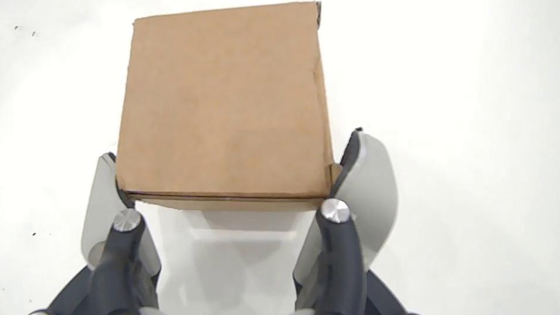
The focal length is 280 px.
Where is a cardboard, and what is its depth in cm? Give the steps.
Position in the image: (226, 124)
Endpoints: (122, 114), (326, 105)
Size in the image = √((326 − 122)² + (114 − 105)²) = 204 px
Real size ≈ 7.7 cm
Distance from the camera = focal length × real size ÷ size in the image = 280 × 7.7 ÷ 204 = 10.6 cm
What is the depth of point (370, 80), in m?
0.189
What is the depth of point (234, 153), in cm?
9.8
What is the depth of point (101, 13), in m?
0.233
